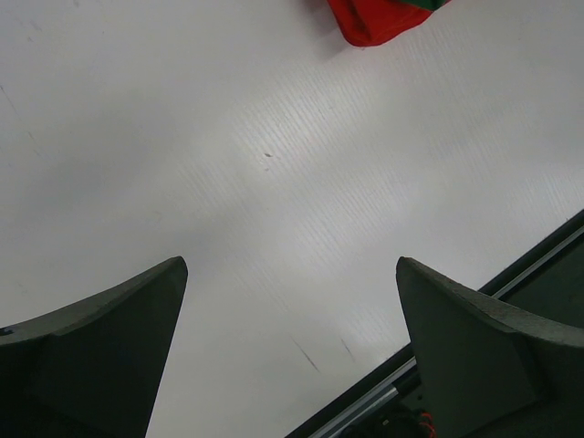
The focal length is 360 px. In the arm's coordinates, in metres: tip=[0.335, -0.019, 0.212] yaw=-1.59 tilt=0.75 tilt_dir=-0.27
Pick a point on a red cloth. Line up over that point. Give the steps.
Red cloth: at (368, 22)
Going straight down, the gripper lands at: (246, 209)
Offset right in the image ≈ 0.092 m
Offset up in the image ≈ 0.150 m
Image right, in the arm's axes = (cos(yaw), sin(yaw)) = (cos(-1.59), sin(-1.59)) = (-0.019, -1.000)
Image up, in the arm's axes = (-sin(yaw), cos(yaw)) = (1.000, -0.019)
Move = offset right × image right + offset up × image up = 0.092 × (-0.019, -1.000) + 0.150 × (1.000, -0.019) = (0.148, -0.095) m
Goal = tip + move = (0.335, -0.019) + (0.148, -0.095) = (0.483, -0.114) m
Length of the move = √(0.148² + (-0.095)²) = 0.176 m
Lined up before the move (within 0.02 m)? 0.176 ≥ 0.02, so no
